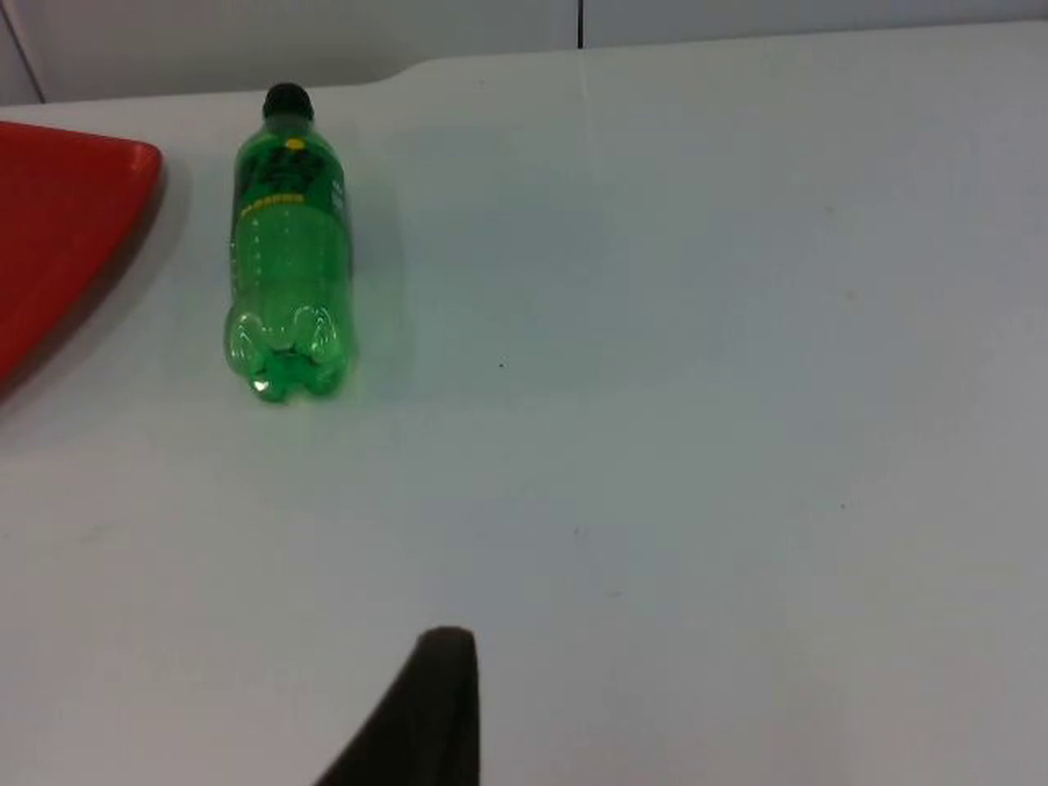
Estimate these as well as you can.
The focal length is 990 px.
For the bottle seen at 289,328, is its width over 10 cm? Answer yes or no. No.
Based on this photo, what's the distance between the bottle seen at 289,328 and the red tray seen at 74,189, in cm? 24.4 cm.
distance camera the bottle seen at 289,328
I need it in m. 0.489 m.
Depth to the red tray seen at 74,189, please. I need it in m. 0.634 m.
